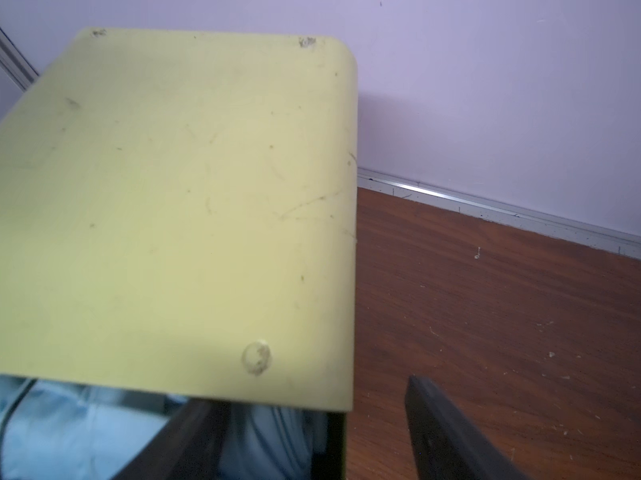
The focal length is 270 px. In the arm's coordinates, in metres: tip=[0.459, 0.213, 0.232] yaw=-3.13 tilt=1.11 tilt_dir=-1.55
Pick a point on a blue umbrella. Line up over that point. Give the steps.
Blue umbrella: pixel (47, 419)
Where the gripper would land: (303, 394)
Offset right in the image: about -0.082 m
Offset up in the image: about -0.008 m
Image right, in the arm's axes = (cos(yaw), sin(yaw)) = (cos(-3.13), sin(-3.13)) = (-1.000, -0.012)
Image up, in the arm's axes = (-sin(yaw), cos(yaw)) = (0.012, -1.000)
Move = offset right * image right + offset up * image up = -0.082 * (-1.000, -0.012) + (-0.008) * (0.012, -1.000) = (0.082, 0.009) m
Target = tip + move = (0.459, 0.213) + (0.082, 0.009) = (0.541, 0.222) m
Length of the move = sqrt(0.082^2 + 0.009^2) = 0.082 m
Already lined up (within 0.02 m)? 0.082 >= 0.02, so no
